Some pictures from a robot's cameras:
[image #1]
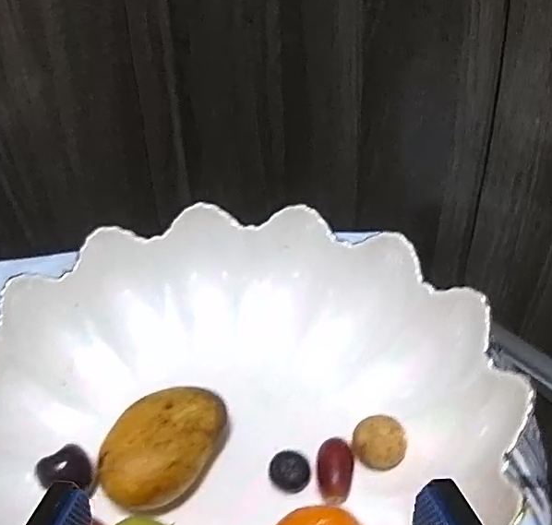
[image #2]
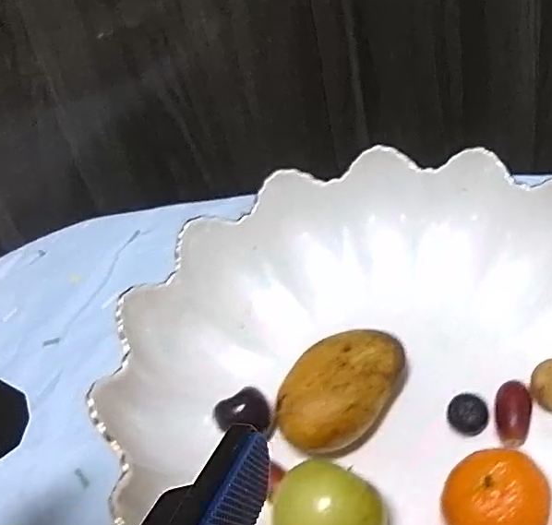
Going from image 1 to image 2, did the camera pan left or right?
left
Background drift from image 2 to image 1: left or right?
left
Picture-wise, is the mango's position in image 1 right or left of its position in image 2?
left
